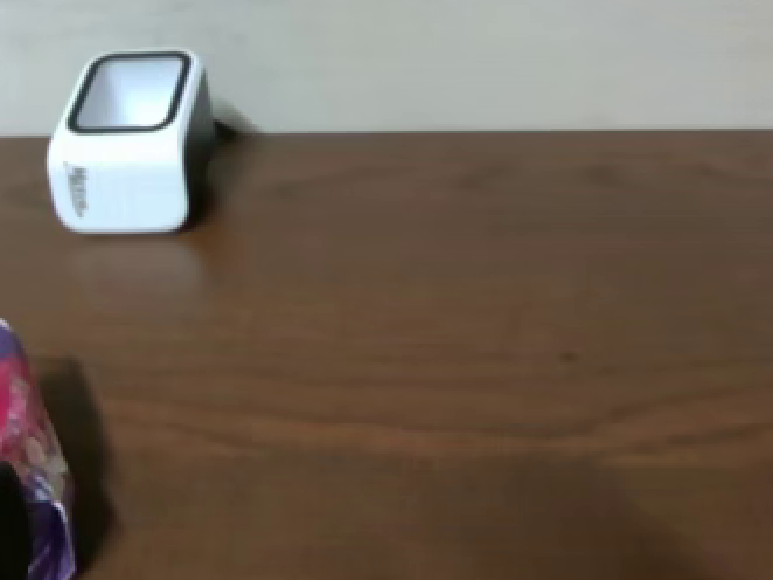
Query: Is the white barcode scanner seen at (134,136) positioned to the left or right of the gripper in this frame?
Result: Hmm, left.
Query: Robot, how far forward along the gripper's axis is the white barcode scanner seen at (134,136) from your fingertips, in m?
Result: About 0.38 m along the axis.
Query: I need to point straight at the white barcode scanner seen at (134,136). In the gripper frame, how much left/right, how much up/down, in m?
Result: It's 0.16 m left and 0.06 m down.
